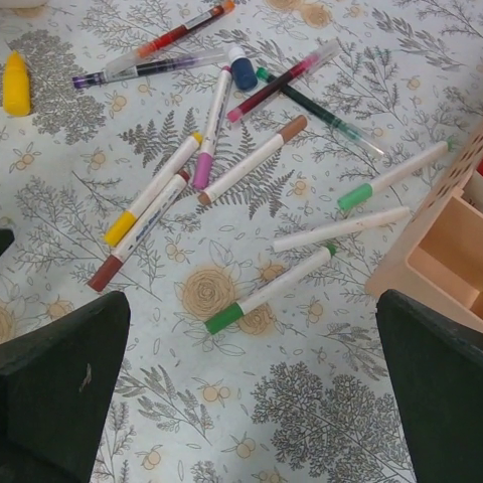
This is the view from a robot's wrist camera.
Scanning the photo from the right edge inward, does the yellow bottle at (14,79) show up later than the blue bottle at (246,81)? yes
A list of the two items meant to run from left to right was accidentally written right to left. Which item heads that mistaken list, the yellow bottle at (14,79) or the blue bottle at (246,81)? the blue bottle
